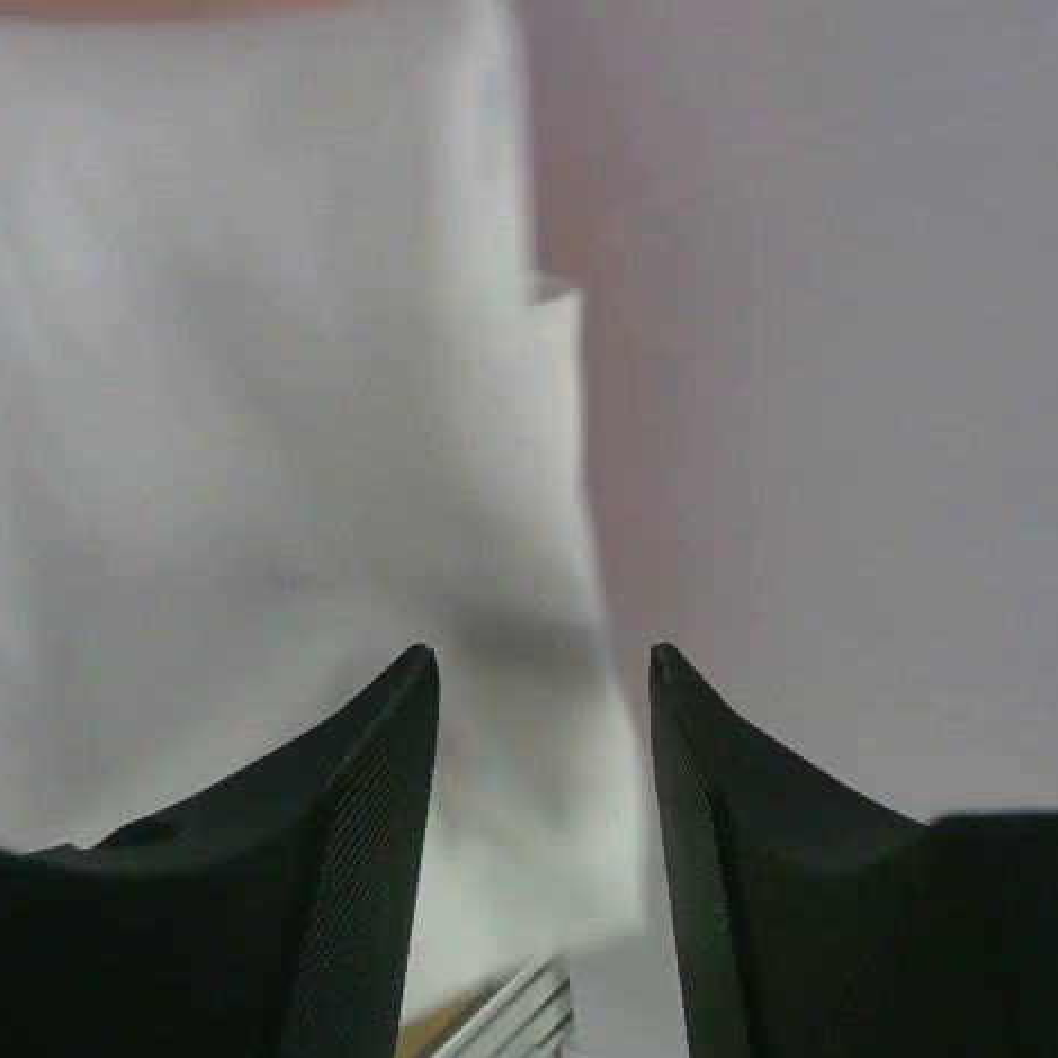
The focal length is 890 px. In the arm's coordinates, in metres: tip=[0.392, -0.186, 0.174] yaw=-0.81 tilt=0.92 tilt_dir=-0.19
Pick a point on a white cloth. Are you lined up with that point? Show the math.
White cloth: pixel (217, 365)
Spot straight below the gripper: (283, 540)
Offset right in the image ≈ -0.009 m
Offset up in the image ≈ 0.042 m
Image right, in the arm's axes = (cos(yaw), sin(yaw)) = (cos(-0.81), sin(-0.81)) = (0.689, -0.724)
Image up, in the arm's axes = (-sin(yaw), cos(yaw)) = (0.724, 0.689)
Move = offset right × image right + offset up × image up = -0.009 × (0.689, -0.724) + 0.042 × (0.724, 0.689) = (0.024, 0.035) m
Target = tip + move = (0.392, -0.186) + (0.024, 0.035) = (0.416, -0.151) m
Length of the move = √(0.024² + 0.035²) = 0.042 m
Lined up (within 0.02 m)? 0.042 ≥ 0.02, so no
